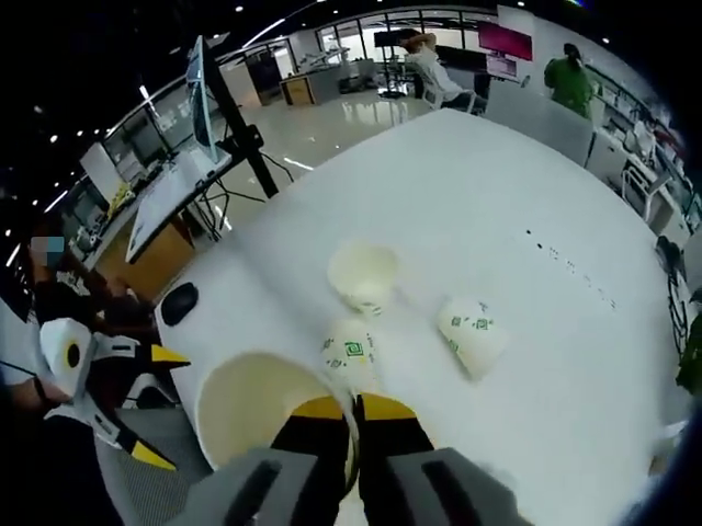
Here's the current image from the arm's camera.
Question: What's the distance to the spot at (528, 395) from the camera position in centimeters?
Answer: 19.2 cm

Question: which one closer to camera, the spot at (338, 96) or the spot at (478, 192)?
Answer: the spot at (478, 192)

Question: Guess how far the spot at (337, 198) is from the lens. [centimeters]
Answer: 43.0 cm

Question: Compute the norm of the vector from the spot at (337, 198) to the spot at (338, 96). [centimeters]
Answer: 472.3 cm

Question: the depth at the spot at (380, 127) in centimeters?
Answer: 226.1 cm

Question: Which of the spot at (338, 358) and the spot at (452, 274) is the camera farther from?
Answer: the spot at (452, 274)

Question: The spot at (452, 274) and the spot at (478, 192): distance in centimeters?
Answer: 21.8 cm

Question: Could you work out the distance between the spot at (380, 127) and the spot at (528, 395) in centimeters?
Answer: 283.8 cm

